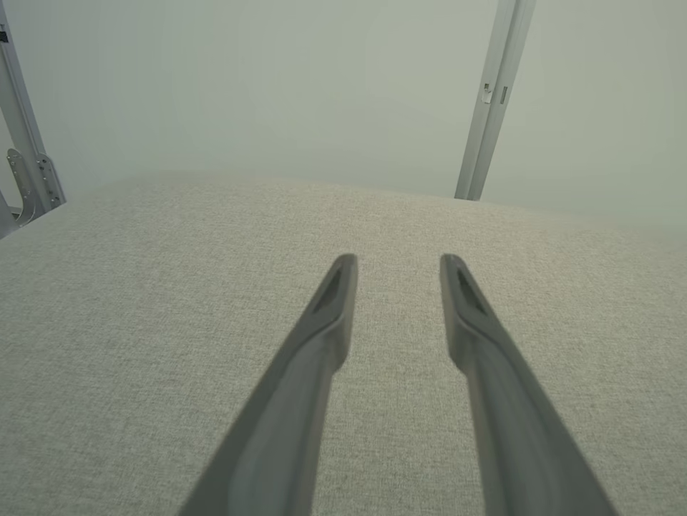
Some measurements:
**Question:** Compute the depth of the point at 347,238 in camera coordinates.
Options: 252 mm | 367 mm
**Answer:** 367 mm

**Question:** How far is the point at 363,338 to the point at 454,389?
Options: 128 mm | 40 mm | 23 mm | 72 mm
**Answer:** 72 mm

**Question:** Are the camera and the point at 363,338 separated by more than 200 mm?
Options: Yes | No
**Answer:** Yes

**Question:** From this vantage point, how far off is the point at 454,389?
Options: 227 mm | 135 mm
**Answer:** 227 mm

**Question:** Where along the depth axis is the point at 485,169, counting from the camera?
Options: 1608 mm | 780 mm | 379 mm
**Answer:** 780 mm

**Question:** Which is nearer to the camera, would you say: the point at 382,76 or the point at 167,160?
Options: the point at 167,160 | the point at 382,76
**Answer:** the point at 382,76

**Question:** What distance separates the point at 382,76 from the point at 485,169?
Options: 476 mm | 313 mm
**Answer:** 313 mm

